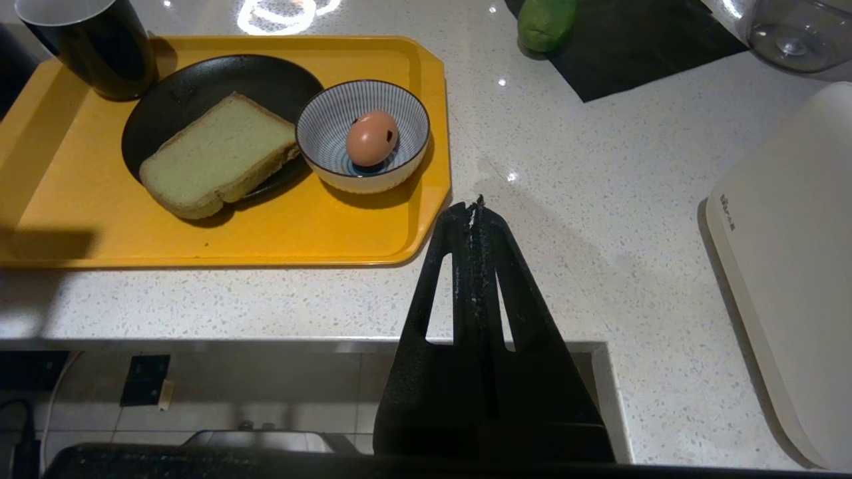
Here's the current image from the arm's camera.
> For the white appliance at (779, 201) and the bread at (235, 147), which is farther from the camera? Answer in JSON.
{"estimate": "bread"}
